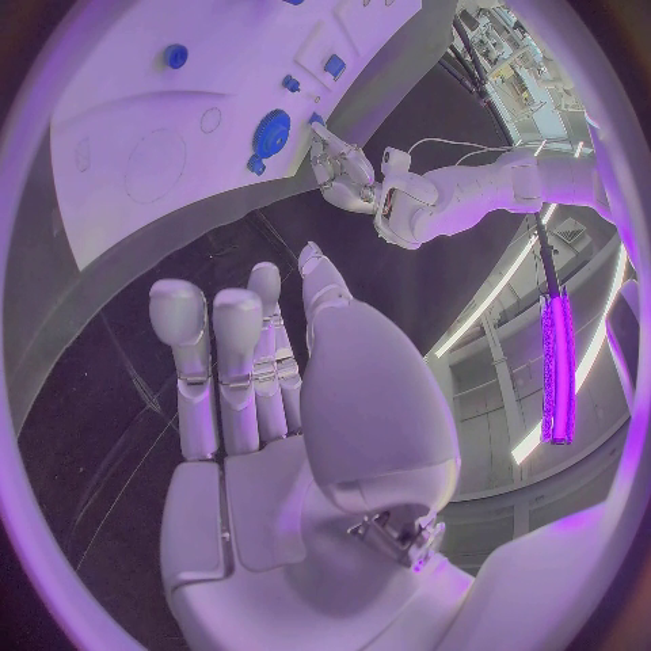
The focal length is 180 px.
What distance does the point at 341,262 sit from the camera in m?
1.023

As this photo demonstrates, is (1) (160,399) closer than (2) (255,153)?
No

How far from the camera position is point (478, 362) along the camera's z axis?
2112mm

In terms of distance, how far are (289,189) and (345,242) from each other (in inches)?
24.41

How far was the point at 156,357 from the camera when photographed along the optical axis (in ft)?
1.612

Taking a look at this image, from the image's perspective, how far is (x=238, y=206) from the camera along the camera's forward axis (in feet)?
0.910

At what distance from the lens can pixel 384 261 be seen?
38.84 inches

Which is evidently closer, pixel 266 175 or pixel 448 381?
pixel 266 175

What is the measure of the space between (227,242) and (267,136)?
29.59 inches

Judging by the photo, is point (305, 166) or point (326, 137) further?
point (305, 166)

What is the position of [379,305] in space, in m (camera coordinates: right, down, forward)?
(0.377, -0.097, 1.108)

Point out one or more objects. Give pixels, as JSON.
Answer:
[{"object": "glowing tube lamp", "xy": [558, 365]}]

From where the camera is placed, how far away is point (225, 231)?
2.642ft

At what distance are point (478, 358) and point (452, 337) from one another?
776mm

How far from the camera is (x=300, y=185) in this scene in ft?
1.409

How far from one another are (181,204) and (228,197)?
90 mm

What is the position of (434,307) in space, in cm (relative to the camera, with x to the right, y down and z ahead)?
(75.6, -9.3, 105.2)

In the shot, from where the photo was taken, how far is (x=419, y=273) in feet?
3.218
